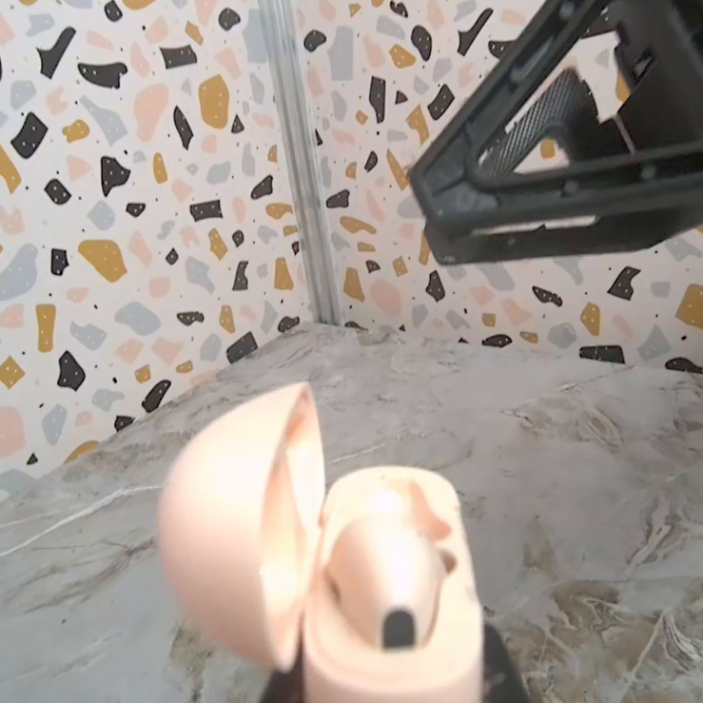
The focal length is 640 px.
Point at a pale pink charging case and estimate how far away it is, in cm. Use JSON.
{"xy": [252, 519], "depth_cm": 7.6}
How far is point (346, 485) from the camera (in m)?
0.09
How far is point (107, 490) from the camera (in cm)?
64.2
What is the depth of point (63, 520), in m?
0.61
